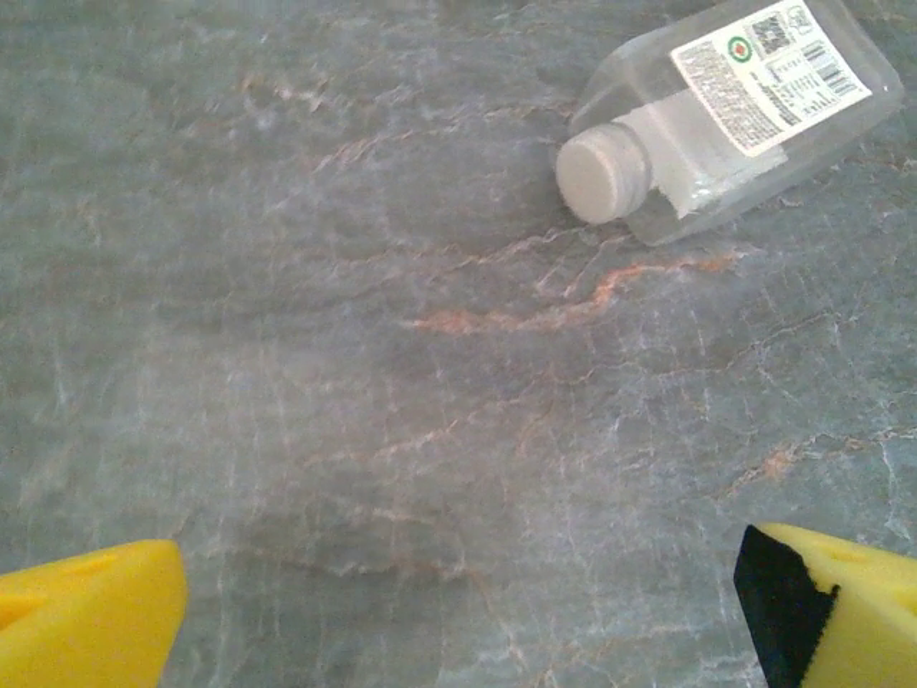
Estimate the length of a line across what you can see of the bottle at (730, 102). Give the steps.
Actual size ≈ 16.8 cm
Opposite edges: (561, 195), (863, 30)
Size in the image = √((863 − 561)² + (195 − 30)²) = 344 px
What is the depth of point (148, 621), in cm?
8.6
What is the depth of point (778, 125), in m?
0.24
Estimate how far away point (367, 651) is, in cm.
20.8
